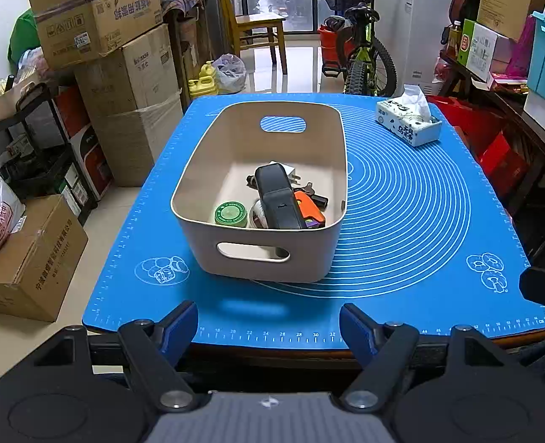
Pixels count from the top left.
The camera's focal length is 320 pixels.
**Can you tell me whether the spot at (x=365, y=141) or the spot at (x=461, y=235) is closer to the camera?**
spot at (x=461, y=235)

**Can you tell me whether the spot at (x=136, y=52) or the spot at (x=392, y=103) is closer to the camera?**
spot at (x=392, y=103)

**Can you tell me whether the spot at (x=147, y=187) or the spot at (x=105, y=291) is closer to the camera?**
spot at (x=105, y=291)

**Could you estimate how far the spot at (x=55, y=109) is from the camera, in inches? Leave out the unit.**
35

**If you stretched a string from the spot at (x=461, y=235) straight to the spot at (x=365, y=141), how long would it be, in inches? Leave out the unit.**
11

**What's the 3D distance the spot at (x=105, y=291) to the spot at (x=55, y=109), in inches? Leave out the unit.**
35

